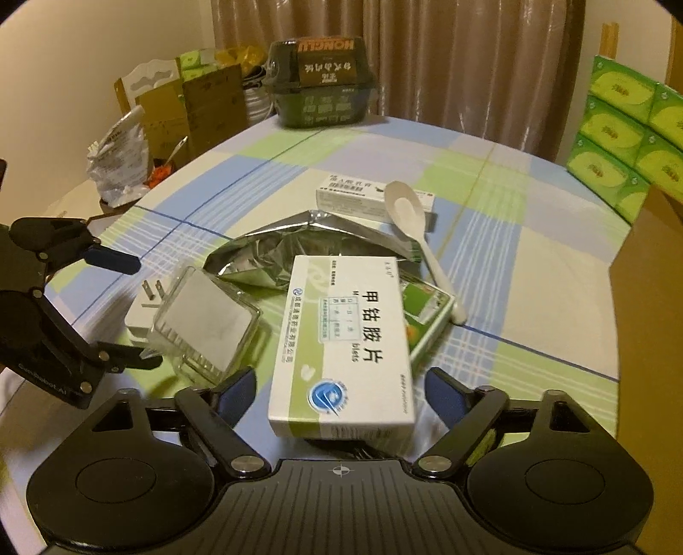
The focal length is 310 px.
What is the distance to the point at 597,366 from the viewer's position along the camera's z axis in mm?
205

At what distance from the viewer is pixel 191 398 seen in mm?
83

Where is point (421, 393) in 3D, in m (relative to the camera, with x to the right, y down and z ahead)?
(0.056, 0.066, 0.206)

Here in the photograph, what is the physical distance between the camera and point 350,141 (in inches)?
19.06

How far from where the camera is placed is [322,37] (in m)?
0.408

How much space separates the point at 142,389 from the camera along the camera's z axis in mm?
203

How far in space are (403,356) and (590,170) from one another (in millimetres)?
522

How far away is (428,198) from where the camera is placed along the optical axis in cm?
31.7

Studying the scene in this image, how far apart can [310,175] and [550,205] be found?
340 millimetres

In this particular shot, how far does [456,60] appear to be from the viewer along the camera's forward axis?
101.9cm

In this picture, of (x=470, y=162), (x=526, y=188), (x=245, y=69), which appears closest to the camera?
(x=526, y=188)

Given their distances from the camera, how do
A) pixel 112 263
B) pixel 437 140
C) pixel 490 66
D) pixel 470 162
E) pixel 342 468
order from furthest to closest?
pixel 490 66, pixel 437 140, pixel 470 162, pixel 112 263, pixel 342 468

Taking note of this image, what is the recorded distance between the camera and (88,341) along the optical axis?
23.0 centimetres

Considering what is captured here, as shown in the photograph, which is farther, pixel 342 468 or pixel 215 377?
pixel 215 377

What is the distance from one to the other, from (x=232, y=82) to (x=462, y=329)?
131.0cm

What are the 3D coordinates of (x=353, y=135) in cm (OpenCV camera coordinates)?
(2.3, -27.4, 50.0)

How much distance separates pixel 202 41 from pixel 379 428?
213.3cm

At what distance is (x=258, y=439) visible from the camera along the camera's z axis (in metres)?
0.184

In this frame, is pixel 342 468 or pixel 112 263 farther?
pixel 112 263

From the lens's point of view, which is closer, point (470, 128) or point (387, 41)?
point (387, 41)

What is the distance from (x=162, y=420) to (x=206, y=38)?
210.3 centimetres

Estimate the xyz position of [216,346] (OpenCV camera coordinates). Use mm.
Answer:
(-79, 32, 194)

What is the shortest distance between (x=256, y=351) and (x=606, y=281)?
37.0cm
